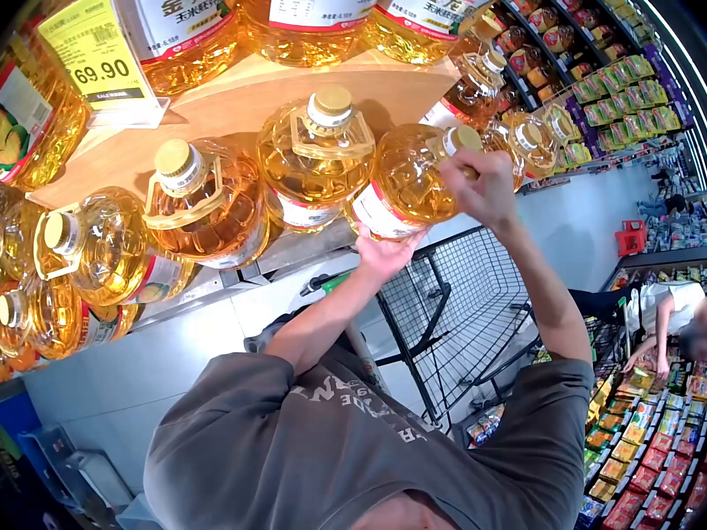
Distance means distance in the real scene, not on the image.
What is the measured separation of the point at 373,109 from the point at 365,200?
0.624ft

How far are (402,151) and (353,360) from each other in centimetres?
42.6

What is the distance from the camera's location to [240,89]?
11.52 inches

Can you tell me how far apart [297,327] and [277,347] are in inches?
1.75

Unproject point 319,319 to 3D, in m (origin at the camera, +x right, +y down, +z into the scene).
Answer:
(-0.051, 0.082, 0.402)

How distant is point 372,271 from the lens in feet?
1.53

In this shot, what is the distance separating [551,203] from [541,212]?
22.1 centimetres

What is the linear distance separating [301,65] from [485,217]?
0.32 meters

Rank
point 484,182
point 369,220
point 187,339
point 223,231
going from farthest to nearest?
1. point 187,339
2. point 369,220
3. point 223,231
4. point 484,182

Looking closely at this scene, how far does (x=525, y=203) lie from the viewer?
1.84 m

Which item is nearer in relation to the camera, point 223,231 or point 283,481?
point 283,481

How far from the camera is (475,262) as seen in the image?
1194mm

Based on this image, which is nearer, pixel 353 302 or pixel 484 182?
pixel 484 182

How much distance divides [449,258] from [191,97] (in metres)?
1.18

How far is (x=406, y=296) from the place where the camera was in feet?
3.67

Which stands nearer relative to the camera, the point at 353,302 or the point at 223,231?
the point at 223,231

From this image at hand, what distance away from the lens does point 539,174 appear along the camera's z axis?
545 mm

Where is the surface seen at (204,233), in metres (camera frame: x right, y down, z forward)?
(-0.195, -0.042, 0.316)

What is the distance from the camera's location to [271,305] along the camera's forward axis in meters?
1.34

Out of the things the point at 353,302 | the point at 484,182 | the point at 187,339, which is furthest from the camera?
the point at 187,339

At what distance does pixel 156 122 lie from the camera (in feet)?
0.80

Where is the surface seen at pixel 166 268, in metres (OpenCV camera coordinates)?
(-0.304, 0.004, 0.365)

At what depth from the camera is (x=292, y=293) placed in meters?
1.35
